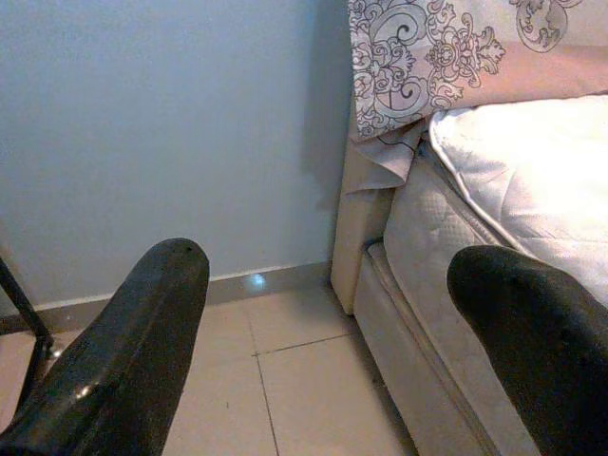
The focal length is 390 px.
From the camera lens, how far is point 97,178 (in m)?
0.71

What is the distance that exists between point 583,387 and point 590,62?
2.514 feet

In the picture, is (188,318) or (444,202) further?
(444,202)

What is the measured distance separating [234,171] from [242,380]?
0.45 meters

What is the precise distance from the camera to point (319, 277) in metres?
1.01

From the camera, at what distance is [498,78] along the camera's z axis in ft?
1.85

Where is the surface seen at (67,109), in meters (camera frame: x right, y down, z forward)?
(-0.390, -0.189, 0.630)

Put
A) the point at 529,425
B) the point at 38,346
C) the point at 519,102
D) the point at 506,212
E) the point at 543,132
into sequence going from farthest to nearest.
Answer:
the point at 38,346 → the point at 519,102 → the point at 543,132 → the point at 506,212 → the point at 529,425

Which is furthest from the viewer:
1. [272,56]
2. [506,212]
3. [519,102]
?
[272,56]

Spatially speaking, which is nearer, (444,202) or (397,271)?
(444,202)

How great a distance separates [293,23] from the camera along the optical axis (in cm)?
63.6

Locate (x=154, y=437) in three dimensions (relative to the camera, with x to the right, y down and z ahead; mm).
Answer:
(-27, 39, 69)

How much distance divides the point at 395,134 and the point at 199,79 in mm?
344

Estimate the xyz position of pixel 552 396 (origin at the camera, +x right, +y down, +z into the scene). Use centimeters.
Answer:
(4.4, 3.1, 6.9)

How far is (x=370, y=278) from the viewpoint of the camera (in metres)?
0.78

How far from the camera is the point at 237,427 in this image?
772 mm

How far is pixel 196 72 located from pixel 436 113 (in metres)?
0.40

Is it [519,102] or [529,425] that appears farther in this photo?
[519,102]

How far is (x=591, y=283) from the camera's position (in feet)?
1.22

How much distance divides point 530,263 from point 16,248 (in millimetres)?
918

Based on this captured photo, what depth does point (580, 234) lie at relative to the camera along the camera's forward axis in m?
0.40

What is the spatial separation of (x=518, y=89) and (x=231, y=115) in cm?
47.4

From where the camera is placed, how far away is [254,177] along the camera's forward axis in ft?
2.62
